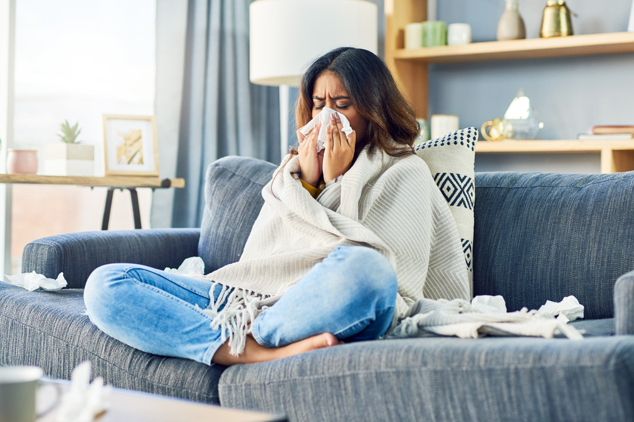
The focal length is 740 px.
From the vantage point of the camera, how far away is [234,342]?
53.1 inches

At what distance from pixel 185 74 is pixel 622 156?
1878mm

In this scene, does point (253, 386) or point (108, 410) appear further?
point (253, 386)

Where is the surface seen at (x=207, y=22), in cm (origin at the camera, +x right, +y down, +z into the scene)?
(-50, -86, 338)

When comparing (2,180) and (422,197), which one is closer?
(422,197)

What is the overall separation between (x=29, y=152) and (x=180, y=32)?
97 cm

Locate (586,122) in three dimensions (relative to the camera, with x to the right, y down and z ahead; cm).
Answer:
(115, -38, 317)

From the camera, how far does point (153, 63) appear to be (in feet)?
11.2

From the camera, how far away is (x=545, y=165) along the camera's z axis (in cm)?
325

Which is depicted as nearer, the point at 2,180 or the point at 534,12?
the point at 2,180

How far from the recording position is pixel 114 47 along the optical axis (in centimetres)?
328

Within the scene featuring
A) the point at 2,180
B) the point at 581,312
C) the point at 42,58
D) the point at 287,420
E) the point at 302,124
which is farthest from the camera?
the point at 42,58

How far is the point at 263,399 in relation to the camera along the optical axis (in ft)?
4.07

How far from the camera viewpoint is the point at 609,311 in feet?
5.21

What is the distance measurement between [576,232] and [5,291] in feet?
4.48

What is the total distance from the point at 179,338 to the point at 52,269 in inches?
27.2

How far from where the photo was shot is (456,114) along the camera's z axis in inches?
137

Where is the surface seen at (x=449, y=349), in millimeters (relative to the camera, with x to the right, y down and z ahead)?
(196, 205, 1107)

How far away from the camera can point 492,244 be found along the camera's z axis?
5.74 ft

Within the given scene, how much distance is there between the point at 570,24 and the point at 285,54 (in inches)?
46.6

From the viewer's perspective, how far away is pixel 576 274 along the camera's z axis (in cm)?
163

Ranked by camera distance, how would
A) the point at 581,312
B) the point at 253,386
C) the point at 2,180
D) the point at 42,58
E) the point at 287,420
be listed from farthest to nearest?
the point at 42,58 > the point at 2,180 > the point at 581,312 > the point at 253,386 > the point at 287,420

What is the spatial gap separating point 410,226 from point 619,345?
62 centimetres
